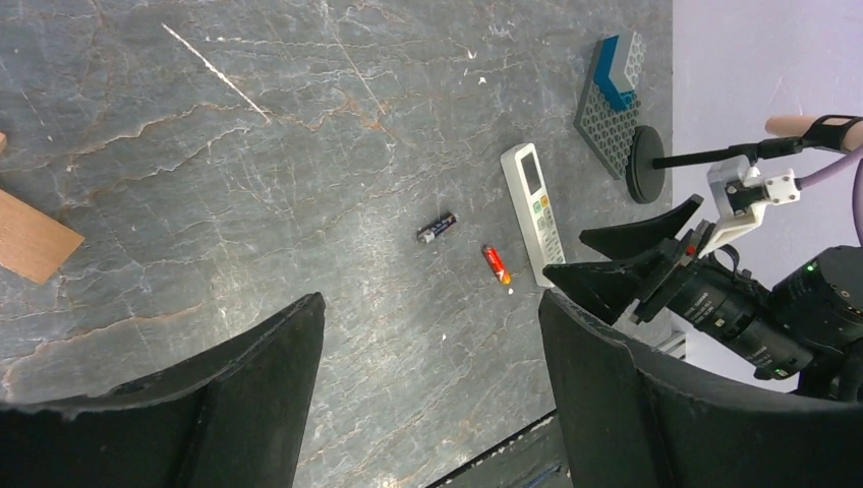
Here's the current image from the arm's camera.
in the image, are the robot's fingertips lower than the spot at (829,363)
no
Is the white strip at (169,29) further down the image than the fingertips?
no
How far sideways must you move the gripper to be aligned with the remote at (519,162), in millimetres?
right: 80
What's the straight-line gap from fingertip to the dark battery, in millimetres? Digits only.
206
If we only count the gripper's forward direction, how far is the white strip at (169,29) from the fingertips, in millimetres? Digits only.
152
